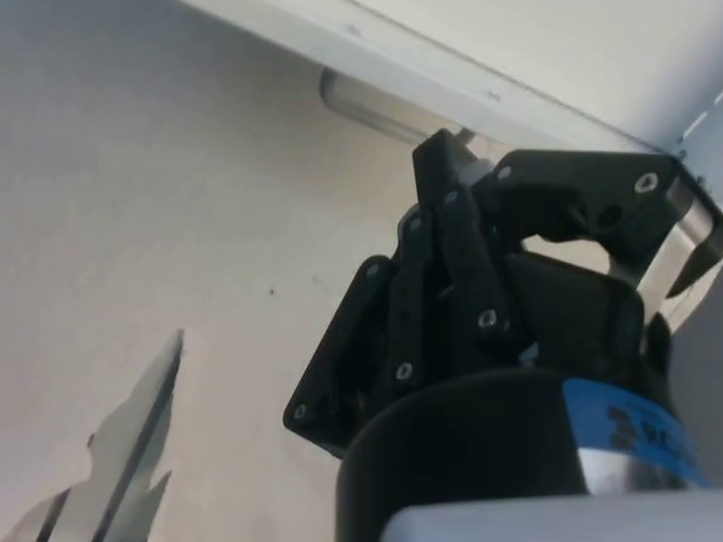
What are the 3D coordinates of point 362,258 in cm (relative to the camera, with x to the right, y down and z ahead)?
(0.1, -0.9, 55.8)

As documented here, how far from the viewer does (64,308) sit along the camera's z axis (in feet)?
1.643

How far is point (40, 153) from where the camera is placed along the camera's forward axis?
460 mm

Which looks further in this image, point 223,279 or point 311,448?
point 311,448

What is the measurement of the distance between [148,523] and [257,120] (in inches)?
12.87

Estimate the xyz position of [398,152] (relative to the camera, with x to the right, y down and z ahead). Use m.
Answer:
(0.026, -0.085, 0.535)

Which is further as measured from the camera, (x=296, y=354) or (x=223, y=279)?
(x=296, y=354)

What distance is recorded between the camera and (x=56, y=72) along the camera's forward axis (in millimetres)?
446

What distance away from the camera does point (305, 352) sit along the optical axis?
574mm

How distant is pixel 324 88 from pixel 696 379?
0.455 m

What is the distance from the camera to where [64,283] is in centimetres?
49.4

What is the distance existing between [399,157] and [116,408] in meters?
0.274

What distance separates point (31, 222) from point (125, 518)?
24.8cm

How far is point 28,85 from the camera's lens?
443mm

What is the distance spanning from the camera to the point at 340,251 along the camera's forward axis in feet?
1.805

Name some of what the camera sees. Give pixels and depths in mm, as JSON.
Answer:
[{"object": "handle", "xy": [370, 102], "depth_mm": 513}]

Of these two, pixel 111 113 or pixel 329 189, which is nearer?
pixel 111 113

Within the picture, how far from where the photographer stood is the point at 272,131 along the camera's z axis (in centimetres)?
50.0
